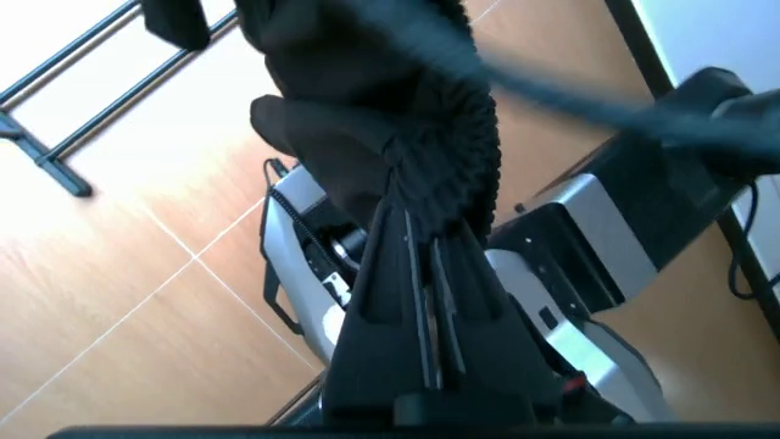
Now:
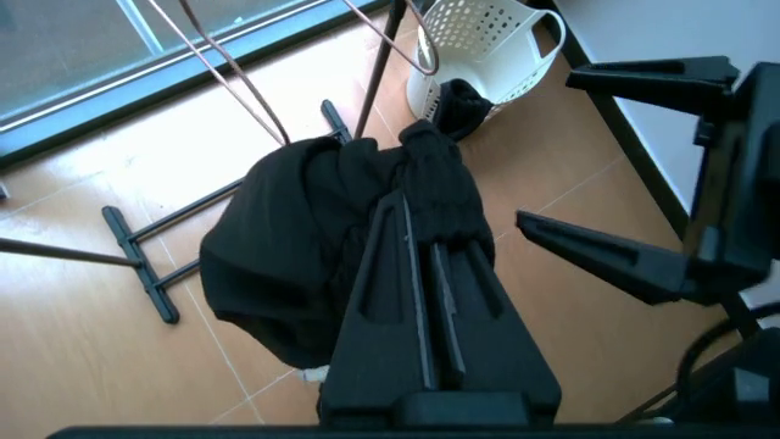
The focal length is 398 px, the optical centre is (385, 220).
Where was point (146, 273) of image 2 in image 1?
[30, 145]
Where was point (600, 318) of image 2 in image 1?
[542, 133]
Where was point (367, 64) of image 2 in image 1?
out of view
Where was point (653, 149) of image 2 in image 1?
out of view
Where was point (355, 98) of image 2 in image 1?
out of view
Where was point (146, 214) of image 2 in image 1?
[0, 70]
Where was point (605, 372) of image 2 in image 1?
[546, 185]
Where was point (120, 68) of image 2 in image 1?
out of view
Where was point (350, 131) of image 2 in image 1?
out of view
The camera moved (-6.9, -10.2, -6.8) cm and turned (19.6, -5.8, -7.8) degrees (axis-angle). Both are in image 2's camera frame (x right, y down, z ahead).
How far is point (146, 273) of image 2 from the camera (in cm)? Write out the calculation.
Same point in image 1: (30, 145)
Lens distortion: small
With the camera's turn undone = (30, 145) rotated by (-19.6, 5.8, 7.8) degrees = (106, 242)
Disparity in x = 106 - 146 = -40 px
Pixels from centre = 106 - 385 = -279 px
Depth = (focal length * move right - pixels from centre * move ahead) / disparity = (398 * (-6.9) - (-279) * (-6.8)) / (-40) = (-2746.2 - 1897.2) / (-40) = -4643.4 / (-40) = 116.1 cm
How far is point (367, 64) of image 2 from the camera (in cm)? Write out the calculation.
Same point in image 1: out of view, so can't triangulate
Depth by eye: about 142.4 cm
